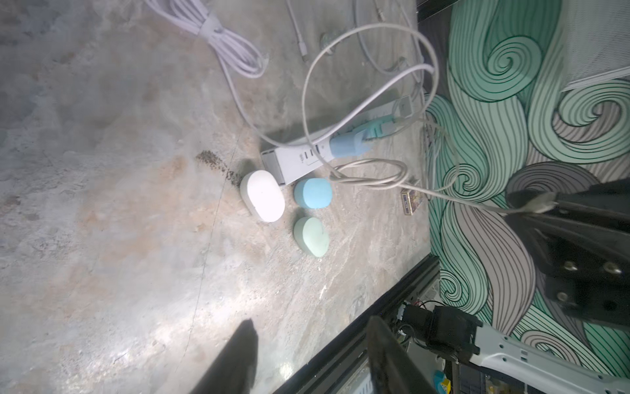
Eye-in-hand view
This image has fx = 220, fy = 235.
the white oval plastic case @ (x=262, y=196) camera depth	25.1 cm
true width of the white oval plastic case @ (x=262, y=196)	4.4 cm
